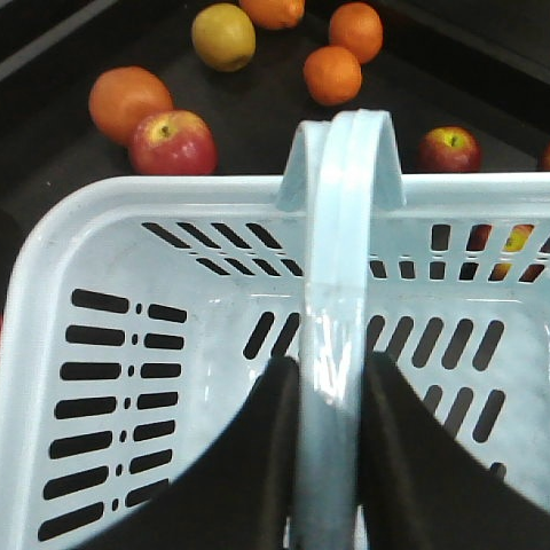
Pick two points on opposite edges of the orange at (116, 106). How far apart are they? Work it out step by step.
Real span ≈ 8.7 cm
Edge pixels: (95, 124), (156, 76)
Span in the image = √((156 − 95)² + (124 − 76)²) = 78 px
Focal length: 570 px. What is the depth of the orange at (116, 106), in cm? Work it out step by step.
Depth = focal length × real span / span in the image = 570 × 8.7 / 78 = 63.6 cm
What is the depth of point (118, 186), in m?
0.234
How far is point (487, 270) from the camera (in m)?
0.298
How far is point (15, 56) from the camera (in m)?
0.659
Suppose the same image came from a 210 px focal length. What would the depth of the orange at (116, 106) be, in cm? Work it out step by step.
Depth = focal length × real span / span in the image = 210 × 8.7 / 78 = 23.4 cm
